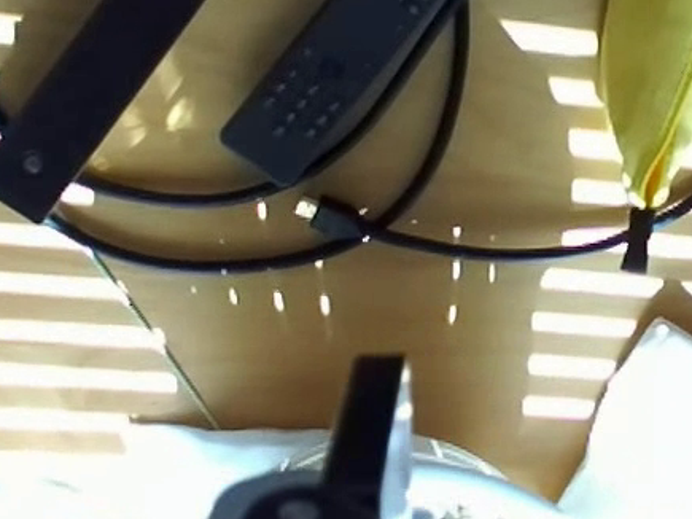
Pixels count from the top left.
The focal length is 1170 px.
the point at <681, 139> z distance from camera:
591 mm
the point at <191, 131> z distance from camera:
640 mm
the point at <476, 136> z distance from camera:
643 mm
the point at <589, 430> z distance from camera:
715 mm
